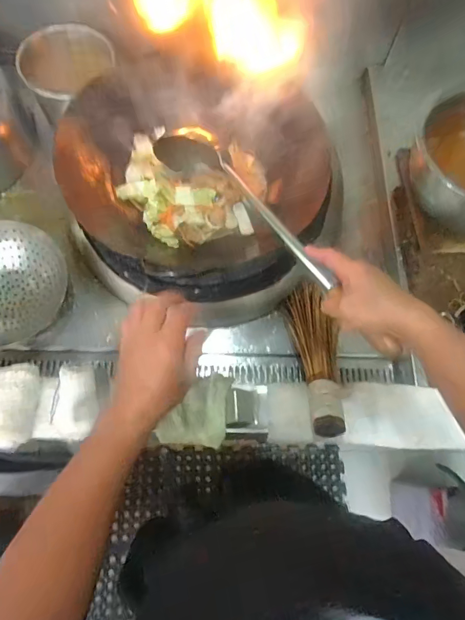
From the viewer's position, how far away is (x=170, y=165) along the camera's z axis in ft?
2.345

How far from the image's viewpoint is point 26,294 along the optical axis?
750mm

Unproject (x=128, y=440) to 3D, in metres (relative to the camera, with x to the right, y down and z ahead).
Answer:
(-0.103, 0.129, 0.401)

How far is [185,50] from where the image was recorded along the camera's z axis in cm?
70.1

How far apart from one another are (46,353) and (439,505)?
1.006 m

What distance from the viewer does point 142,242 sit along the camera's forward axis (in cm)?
66.1

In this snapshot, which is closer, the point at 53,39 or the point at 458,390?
the point at 458,390

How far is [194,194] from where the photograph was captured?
2.301 ft

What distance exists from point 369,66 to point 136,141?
602 mm

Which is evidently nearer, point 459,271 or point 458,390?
point 458,390

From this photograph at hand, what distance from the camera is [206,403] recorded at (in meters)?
0.652

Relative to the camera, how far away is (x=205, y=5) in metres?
0.671

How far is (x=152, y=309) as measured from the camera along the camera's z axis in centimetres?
45.9

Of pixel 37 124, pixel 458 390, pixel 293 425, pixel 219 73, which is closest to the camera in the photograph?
pixel 458 390

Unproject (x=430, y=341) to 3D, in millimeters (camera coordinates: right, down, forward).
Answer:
(203, 32, 414)

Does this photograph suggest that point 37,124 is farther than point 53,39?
Yes

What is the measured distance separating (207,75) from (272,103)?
0.416 feet

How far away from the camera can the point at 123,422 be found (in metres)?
0.402

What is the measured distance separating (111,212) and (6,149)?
38.3 cm

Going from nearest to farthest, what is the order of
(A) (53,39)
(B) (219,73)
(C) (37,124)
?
(B) (219,73), (A) (53,39), (C) (37,124)

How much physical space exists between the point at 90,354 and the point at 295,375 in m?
0.393

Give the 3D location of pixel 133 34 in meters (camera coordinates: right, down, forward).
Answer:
(-0.167, -0.463, 0.682)

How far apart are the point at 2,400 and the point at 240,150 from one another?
0.586 meters
